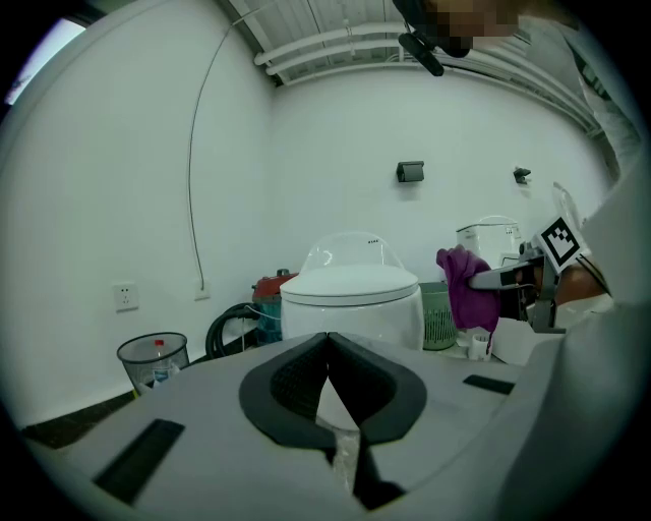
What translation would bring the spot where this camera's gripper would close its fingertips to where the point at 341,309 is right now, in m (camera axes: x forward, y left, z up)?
(0.132, -0.021, -0.029)

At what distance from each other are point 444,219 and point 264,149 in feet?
5.247

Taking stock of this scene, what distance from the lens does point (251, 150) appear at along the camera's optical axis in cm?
102.0

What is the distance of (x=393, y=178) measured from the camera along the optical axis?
98.7cm

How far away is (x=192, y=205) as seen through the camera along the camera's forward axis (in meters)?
0.593

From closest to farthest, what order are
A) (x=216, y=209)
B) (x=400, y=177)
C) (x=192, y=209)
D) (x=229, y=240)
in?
1. (x=192, y=209)
2. (x=216, y=209)
3. (x=229, y=240)
4. (x=400, y=177)

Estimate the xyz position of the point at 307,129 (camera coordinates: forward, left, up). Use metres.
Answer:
(1.163, 0.142, 1.191)

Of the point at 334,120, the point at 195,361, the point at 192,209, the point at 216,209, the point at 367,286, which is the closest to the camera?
the point at 367,286

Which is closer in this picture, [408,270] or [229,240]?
[229,240]

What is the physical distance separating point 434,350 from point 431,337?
0.274 feet

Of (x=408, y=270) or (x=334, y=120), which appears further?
(x=334, y=120)

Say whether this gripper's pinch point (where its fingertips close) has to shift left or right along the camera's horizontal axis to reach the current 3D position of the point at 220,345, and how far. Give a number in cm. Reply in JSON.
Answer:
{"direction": "left", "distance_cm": 49.9}

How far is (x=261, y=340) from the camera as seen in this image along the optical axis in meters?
0.738

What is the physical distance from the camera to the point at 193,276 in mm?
597

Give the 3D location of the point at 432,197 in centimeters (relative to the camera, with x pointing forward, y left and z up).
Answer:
(91.4, -77.6, 43.7)

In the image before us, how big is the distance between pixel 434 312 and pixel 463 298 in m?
0.555

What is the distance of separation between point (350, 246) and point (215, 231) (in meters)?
0.722

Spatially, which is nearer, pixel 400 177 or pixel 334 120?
pixel 400 177

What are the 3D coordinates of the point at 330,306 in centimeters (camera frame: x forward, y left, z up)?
(25.0, -1.1, -7.9)

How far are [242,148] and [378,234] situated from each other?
1183 millimetres

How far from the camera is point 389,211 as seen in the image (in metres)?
0.997

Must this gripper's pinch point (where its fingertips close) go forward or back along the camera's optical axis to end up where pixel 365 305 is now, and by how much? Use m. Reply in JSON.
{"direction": "forward", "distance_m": 0.129}

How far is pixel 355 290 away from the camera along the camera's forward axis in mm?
248

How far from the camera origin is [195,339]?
55.3 centimetres

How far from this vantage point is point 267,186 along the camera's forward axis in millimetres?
1240

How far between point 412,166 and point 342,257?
82.3cm

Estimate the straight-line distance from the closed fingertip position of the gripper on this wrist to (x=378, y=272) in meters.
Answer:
0.283
